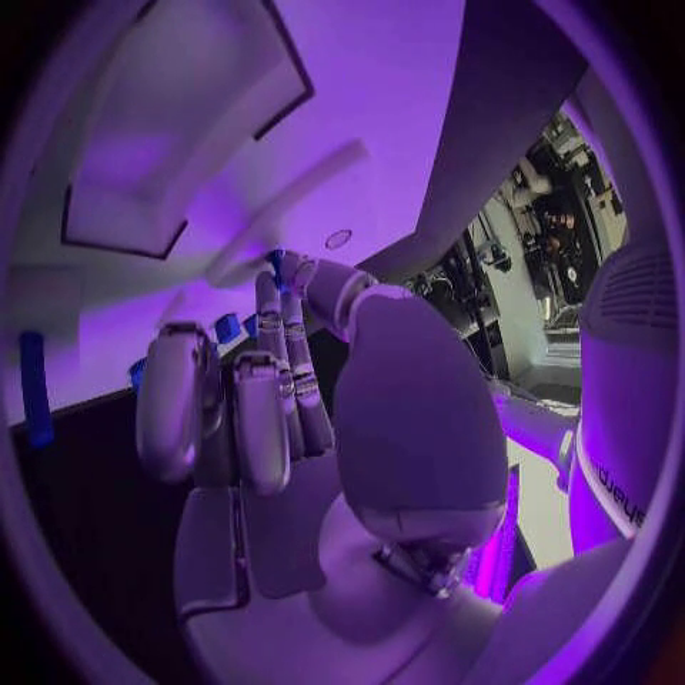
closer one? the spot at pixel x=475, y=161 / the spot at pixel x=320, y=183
the spot at pixel x=320, y=183
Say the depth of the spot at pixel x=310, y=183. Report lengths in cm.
8.1 centimeters
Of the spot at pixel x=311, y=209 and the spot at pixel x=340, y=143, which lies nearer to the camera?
the spot at pixel x=340, y=143
